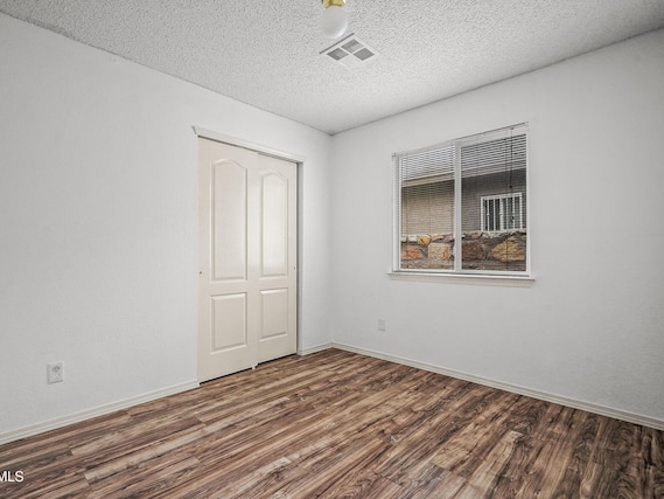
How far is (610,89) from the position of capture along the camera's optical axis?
268cm

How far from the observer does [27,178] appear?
2.24m

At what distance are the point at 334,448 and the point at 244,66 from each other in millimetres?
2787

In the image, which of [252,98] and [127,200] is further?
[252,98]

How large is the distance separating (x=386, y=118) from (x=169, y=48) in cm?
225

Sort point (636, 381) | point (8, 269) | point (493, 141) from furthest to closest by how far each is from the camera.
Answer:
point (493, 141), point (636, 381), point (8, 269)

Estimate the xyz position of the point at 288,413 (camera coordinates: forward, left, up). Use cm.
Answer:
(263, 31, -117)

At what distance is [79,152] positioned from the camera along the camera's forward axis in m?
2.47

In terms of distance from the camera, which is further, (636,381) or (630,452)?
(636,381)

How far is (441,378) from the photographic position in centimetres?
344

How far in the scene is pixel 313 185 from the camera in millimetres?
4307

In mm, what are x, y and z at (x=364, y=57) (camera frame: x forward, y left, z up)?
(2771, -239, 1430)

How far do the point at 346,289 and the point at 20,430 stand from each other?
3.08 metres

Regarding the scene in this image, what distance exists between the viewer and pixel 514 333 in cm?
312

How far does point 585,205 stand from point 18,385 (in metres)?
4.00

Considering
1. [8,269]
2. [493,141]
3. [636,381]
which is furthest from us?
[493,141]

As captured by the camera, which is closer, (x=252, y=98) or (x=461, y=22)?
(x=461, y=22)

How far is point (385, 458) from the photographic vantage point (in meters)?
2.08

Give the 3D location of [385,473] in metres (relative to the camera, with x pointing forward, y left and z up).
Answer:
(1.93, -0.28, -1.17)

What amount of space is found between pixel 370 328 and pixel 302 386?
1205mm

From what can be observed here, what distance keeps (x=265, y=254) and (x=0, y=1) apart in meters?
2.62

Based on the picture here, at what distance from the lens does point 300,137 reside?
416cm

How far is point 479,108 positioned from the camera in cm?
333
